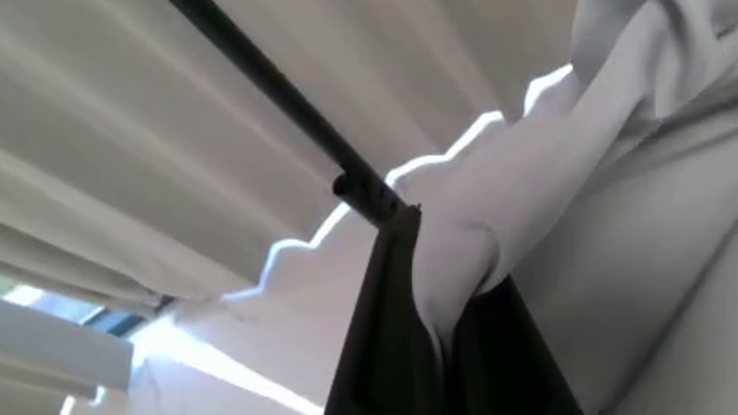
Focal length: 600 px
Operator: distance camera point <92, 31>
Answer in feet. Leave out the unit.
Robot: 3.5
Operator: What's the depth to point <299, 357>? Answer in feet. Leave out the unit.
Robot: 4.8
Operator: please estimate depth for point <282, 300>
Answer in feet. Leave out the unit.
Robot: 5.1
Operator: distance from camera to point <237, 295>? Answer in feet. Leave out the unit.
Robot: 5.4
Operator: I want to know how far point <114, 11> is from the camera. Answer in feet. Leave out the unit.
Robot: 3.4
